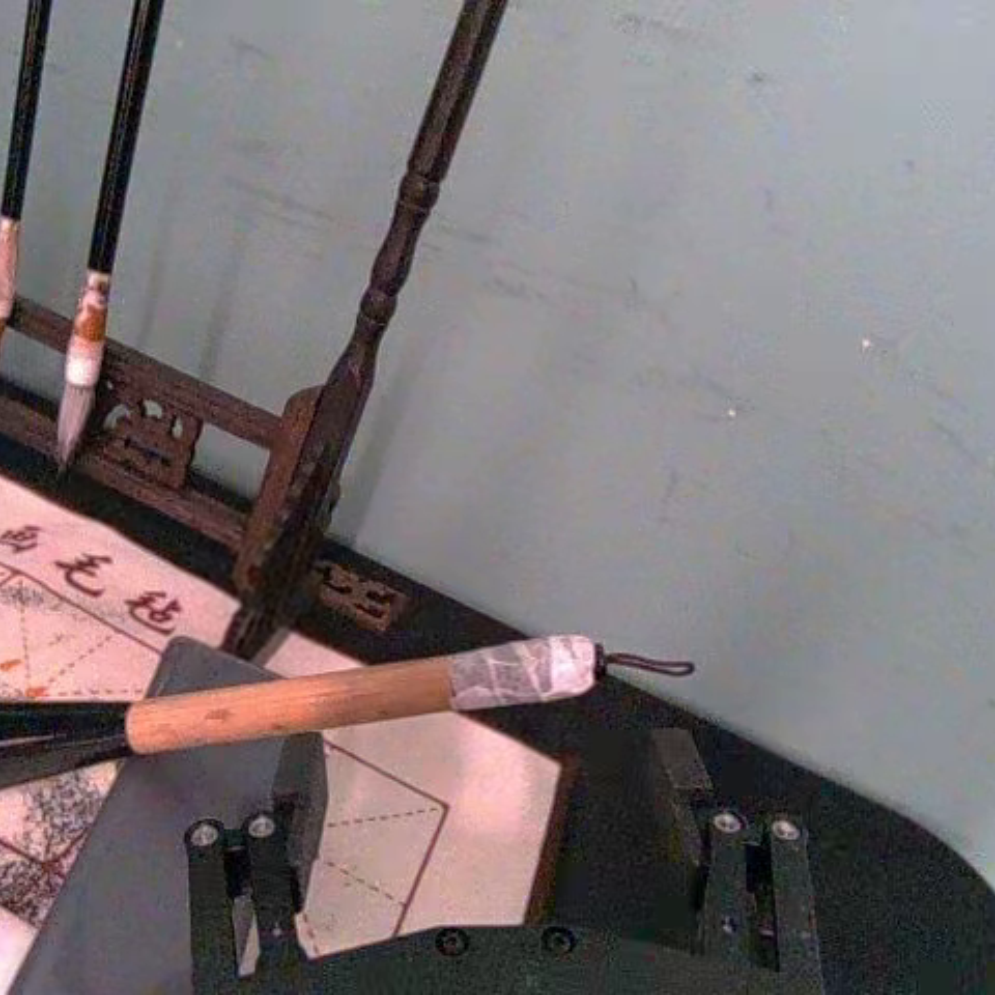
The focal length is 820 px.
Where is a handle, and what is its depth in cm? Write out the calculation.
Pixel: (550, 668)
Edges: (127, 724), (596, 662)
Apparent size = √((596 − 127)² + (724 − 662)²) = 473 px
Real size ≈ 11.3 cm
Depth = focal length × real size / apparent size = 820 × 11.3 / 473 = 19.6 cm
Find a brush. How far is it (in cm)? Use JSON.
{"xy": [86, 357], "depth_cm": 30.2}
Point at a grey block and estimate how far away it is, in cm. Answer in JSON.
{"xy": [112, 937], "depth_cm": 17.5}
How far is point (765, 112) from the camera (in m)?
0.335
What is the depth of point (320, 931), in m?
0.253
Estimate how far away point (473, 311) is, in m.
0.397
